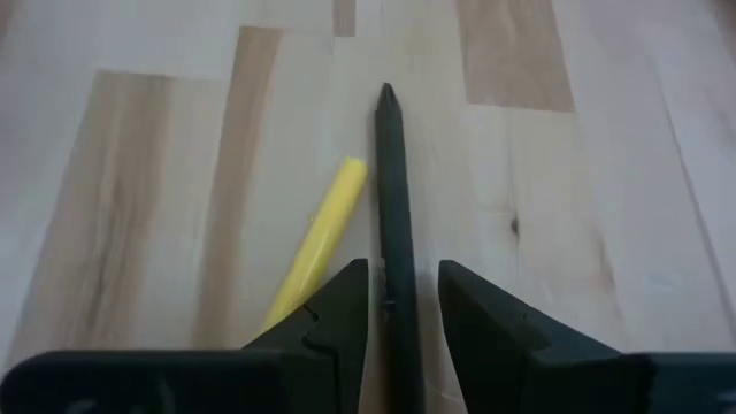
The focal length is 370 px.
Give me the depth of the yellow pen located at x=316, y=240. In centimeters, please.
approximately 11.0 cm
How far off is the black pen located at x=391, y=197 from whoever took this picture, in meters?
approximately 0.120 m
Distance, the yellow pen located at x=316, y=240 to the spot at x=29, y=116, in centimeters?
approximately 9.9 cm
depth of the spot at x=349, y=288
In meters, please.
approximately 0.085 m
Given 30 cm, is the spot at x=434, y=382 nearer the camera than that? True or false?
true
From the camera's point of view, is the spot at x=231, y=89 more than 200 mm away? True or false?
false
